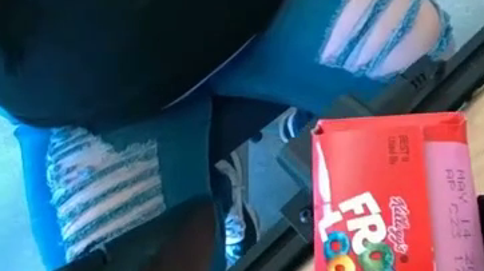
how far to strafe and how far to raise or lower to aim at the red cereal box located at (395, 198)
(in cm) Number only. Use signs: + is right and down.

+0.9, -0.9

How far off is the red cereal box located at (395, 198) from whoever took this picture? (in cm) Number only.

9.7

